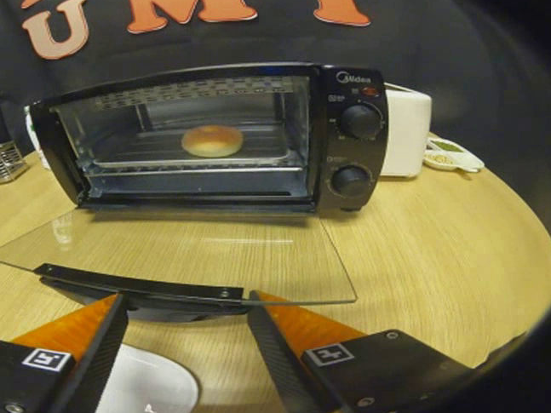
**Guess how far the surface at [81, 324] is from the lens. Answer in centimetres.**
Roughly 9.1cm.

**Find the distance between the toaster oven seen at [352, 141] and the camera. Answer in centimetres.**
It's about 27.8cm away.

**Is the surface at [111, 94] more remote from the camera than the surface at [397, 237]?**
Nope

**Who's closer to the camera, the surface at [324, 83] or the surface at [195, 342]?**
I'd say the surface at [195, 342].

**Give an estimate of the distance between the toaster oven seen at [352, 141] and the surface at [195, 342]. Answer in centimetres.**
They're about 25.9cm apart.

**What depth would a depth sensor at the camera report for the surface at [255, 79] (centimetres)?**
Roughly 24.7cm from the viewpoint.

